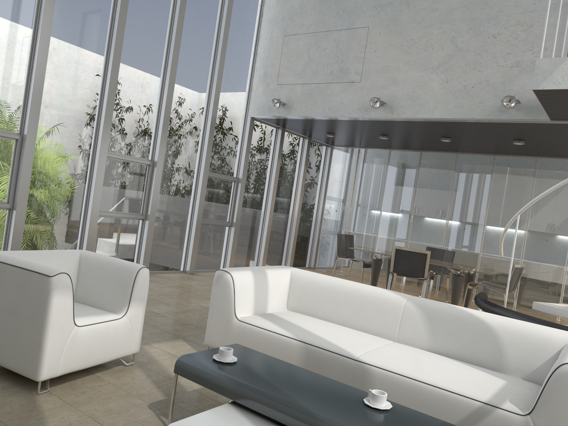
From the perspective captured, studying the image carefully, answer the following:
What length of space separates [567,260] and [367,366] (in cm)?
628

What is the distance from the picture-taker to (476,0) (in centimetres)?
630

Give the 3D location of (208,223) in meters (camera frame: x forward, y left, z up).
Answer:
(7.98, 1.22, -0.17)

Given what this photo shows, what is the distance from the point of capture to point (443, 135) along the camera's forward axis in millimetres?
7600

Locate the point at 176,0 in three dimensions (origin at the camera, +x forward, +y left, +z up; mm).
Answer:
(6905, 1507, 2986)

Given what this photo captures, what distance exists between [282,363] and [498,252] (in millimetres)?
6872

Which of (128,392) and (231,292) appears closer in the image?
(128,392)

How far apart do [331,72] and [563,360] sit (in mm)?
5798

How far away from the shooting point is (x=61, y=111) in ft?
19.0

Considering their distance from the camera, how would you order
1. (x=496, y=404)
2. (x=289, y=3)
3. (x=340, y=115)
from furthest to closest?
1. (x=289, y=3)
2. (x=340, y=115)
3. (x=496, y=404)

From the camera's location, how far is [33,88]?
5.40 meters

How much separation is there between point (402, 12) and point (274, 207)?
414cm

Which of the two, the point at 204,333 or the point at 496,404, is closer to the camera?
the point at 496,404

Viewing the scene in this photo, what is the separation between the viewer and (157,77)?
22.5ft

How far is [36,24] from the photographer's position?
5.44 meters

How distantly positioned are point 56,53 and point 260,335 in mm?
4239

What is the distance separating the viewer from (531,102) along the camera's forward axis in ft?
19.2

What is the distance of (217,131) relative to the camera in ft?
26.0

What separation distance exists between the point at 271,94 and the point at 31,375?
244 inches

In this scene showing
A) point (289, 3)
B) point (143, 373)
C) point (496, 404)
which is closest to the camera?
point (496, 404)

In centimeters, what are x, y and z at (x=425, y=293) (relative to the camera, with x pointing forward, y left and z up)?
(762, -220, -125)

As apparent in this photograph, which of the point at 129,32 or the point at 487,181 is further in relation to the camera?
the point at 487,181

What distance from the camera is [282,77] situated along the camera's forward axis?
803cm
